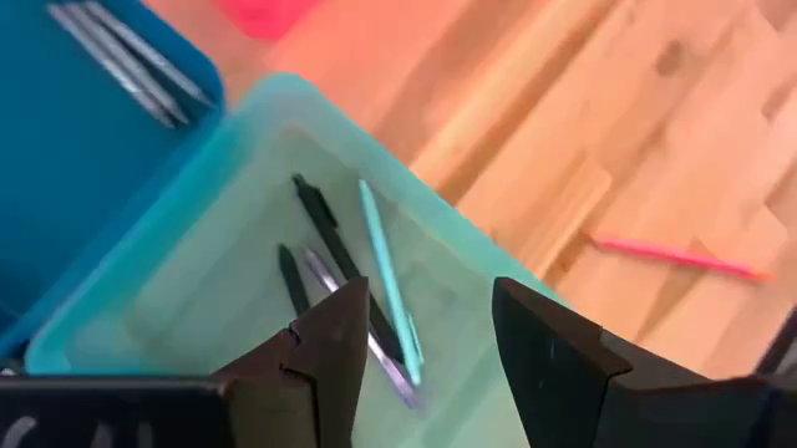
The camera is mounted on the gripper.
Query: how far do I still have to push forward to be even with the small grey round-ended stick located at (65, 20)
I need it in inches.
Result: The small grey round-ended stick located at (65, 20): 6.2 inches.
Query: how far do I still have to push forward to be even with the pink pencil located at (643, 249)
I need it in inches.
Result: The pink pencil located at (643, 249): 8.2 inches.
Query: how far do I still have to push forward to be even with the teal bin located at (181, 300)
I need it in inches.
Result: The teal bin located at (181, 300): 4.8 inches.
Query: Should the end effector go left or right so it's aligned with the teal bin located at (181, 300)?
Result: Left for the teal bin located at (181, 300).
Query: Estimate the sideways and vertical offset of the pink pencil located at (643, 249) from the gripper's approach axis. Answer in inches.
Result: The alignment correction needed for the pink pencil located at (643, 249) in the gripper frame is 7.4 inches to the right and 2.9 inches down.
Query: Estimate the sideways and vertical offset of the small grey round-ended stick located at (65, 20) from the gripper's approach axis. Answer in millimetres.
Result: In the tool frame, pointing the fingers straight at the small grey round-ended stick located at (65, 20) calls for a shift of 203 millimetres to the left and 89 millimetres up.
